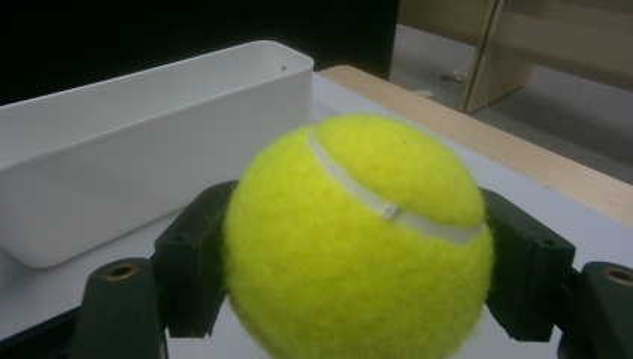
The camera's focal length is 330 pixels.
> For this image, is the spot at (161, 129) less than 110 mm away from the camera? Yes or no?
no
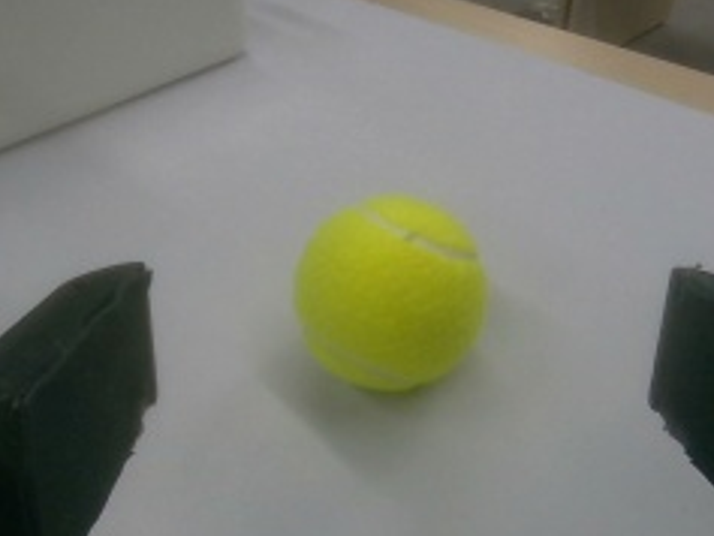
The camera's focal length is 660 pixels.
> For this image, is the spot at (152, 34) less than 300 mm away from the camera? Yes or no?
no
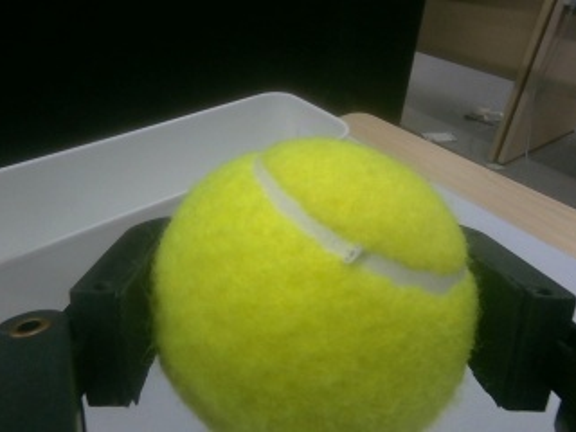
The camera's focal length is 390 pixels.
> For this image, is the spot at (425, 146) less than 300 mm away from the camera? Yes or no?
no
